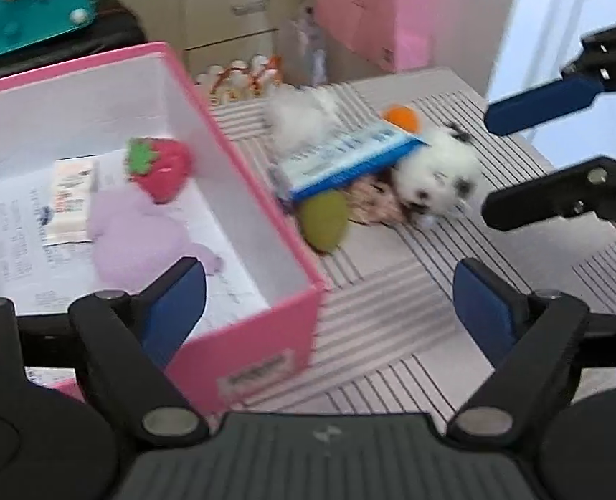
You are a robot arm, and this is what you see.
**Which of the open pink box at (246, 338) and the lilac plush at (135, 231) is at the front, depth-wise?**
The open pink box is closer.

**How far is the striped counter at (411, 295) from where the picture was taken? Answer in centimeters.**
I'd say 42.0cm.

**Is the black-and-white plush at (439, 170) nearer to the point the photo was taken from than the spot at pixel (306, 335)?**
no

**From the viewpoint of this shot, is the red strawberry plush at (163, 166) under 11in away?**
no

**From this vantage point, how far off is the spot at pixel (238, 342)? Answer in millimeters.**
It's 278mm away.

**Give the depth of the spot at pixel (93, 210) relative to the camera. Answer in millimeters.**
About 410mm from the camera.

